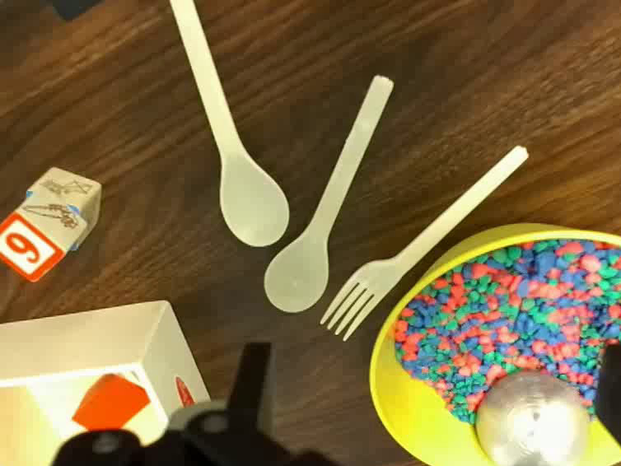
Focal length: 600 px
Next: overall length of the toy block at <60, 206>. Measure in cm. Use a full sentence.

The longest visible dimension of the toy block at <60, 206> is 6.5 centimeters.

Please compare the white spoon at <226, 132> and the yellow bowl at <415, 412> and say which is nearer to the camera. Use a full sentence.

Between the white spoon at <226, 132> and the yellow bowl at <415, 412>, the one more in the foreground is the white spoon.

